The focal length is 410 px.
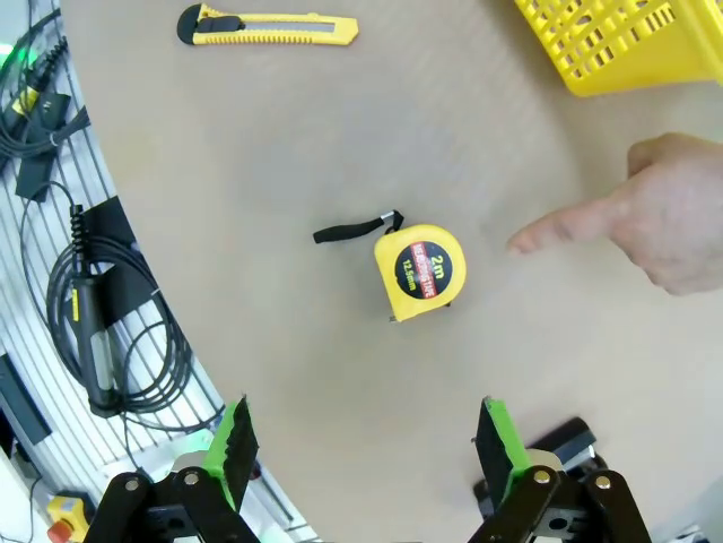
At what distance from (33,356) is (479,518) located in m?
0.632

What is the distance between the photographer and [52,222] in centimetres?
43.9

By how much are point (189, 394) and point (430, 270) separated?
0.361m

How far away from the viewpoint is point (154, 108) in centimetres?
27.7

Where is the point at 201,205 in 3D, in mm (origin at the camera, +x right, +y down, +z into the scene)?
(-120, -56, 288)

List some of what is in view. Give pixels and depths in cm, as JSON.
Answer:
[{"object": "yellow tape measure", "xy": [420, 270], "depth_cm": 27.0}]

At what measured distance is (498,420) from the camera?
11.3 cm

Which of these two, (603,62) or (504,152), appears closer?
(603,62)

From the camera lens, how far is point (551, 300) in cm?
29.1

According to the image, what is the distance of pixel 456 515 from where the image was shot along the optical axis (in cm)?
32.4

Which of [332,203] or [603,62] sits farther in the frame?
[332,203]

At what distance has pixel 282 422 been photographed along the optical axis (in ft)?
1.027

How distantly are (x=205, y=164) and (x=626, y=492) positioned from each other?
0.309 m

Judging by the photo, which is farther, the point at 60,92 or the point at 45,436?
the point at 45,436

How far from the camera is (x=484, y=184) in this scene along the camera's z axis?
11.00 inches

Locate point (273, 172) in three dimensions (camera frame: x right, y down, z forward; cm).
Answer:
(-6.3, -7.7, 28.3)

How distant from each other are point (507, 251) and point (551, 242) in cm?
7.6

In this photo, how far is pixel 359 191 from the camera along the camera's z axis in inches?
11.15
